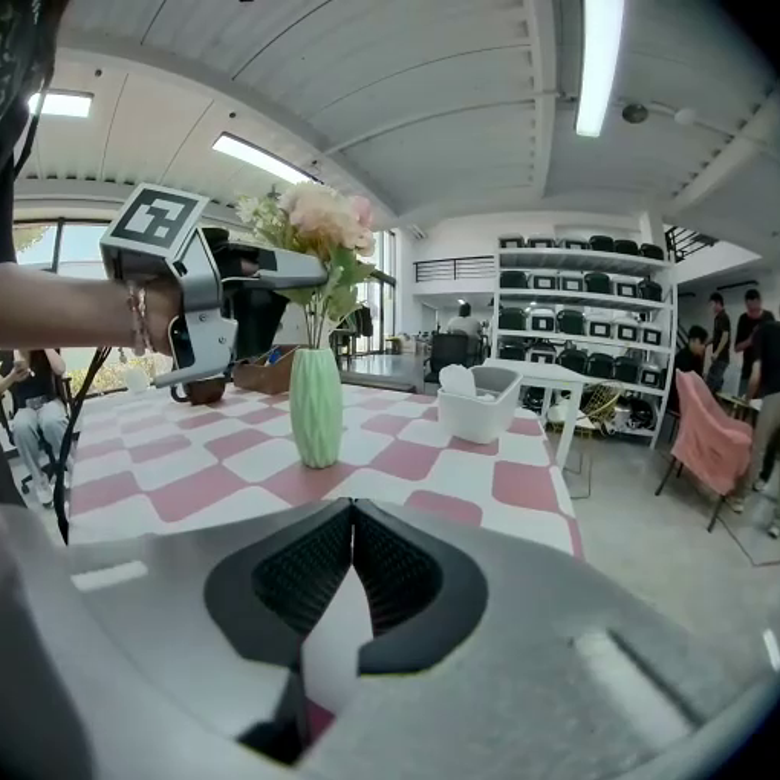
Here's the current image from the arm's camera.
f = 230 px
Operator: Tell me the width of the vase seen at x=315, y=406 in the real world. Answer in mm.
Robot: around 53mm
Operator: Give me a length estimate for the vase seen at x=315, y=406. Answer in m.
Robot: around 0.124m
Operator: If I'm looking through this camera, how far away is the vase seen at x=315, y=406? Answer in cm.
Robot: around 21.5cm
